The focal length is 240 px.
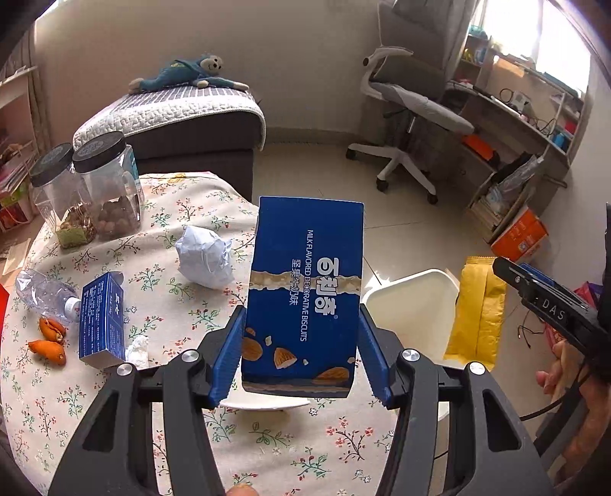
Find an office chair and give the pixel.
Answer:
(412, 115)

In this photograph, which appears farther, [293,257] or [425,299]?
[425,299]

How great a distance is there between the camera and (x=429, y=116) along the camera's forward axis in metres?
0.73

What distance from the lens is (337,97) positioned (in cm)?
113.0

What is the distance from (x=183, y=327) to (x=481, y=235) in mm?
1420

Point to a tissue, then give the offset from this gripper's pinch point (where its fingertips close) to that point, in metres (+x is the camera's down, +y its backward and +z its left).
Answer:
(138, 351), offset (0.071, -0.061, 0.174)

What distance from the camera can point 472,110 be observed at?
0.97m

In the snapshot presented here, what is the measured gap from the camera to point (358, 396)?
228 mm

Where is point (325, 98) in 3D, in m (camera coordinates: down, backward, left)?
(-0.868, -1.113, -0.136)

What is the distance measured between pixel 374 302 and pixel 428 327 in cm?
19.5

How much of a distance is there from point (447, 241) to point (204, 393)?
1.11 metres

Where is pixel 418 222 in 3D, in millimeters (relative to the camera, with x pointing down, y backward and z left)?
(-136, -965, -532)

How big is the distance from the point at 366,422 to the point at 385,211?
89.1 centimetres

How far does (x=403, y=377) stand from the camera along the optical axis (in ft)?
0.23

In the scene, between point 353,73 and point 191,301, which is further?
point 353,73

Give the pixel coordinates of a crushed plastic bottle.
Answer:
[46, 294]

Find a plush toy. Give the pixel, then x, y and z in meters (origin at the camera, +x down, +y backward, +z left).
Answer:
[179, 74], at (-0.639, -0.575, 0.434)

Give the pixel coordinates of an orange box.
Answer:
(519,237)

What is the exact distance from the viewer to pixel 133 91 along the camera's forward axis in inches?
21.15

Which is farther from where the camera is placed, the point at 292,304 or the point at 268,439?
the point at 268,439

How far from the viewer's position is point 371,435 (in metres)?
0.20

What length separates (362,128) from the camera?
130.6 cm

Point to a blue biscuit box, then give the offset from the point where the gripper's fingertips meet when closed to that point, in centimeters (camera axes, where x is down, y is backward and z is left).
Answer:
(306, 290), offset (-1.7, 2.3, -0.3)
